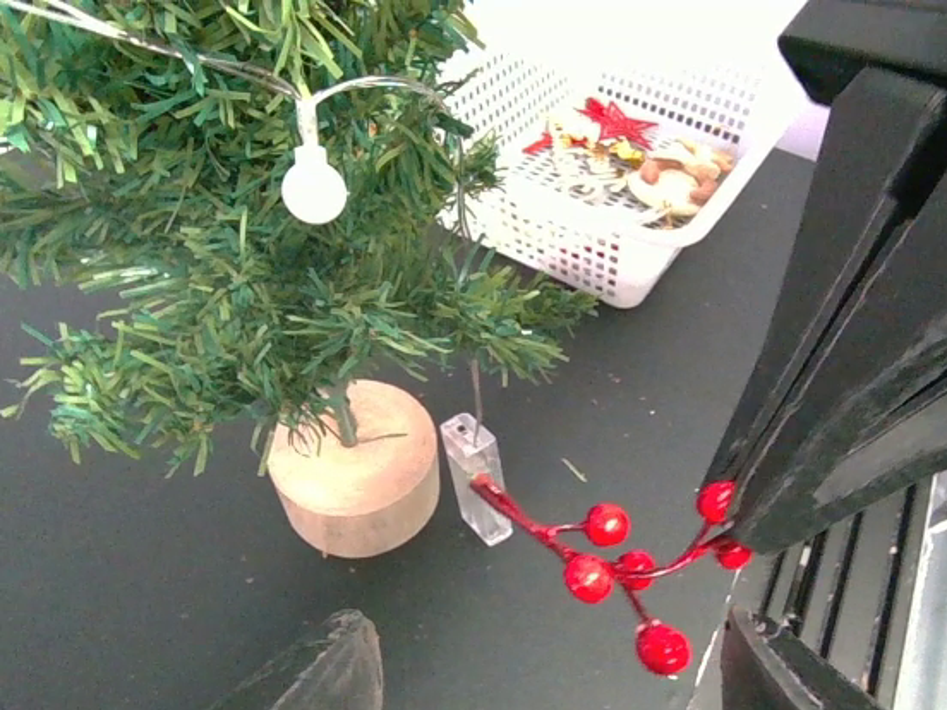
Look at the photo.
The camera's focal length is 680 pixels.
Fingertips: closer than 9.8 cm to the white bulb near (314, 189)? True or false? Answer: false
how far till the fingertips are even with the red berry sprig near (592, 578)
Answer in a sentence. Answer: The fingertips would draw level with the red berry sprig near (592, 578) after a forward move of 0.017 m.
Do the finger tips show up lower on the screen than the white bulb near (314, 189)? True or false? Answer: True.
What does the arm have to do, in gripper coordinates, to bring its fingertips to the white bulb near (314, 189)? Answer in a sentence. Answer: Measured from the fingertips in the end effector's frame, the white bulb near (314, 189) lies 0.060 m to the left, 0.050 m up and 0.101 m forward.
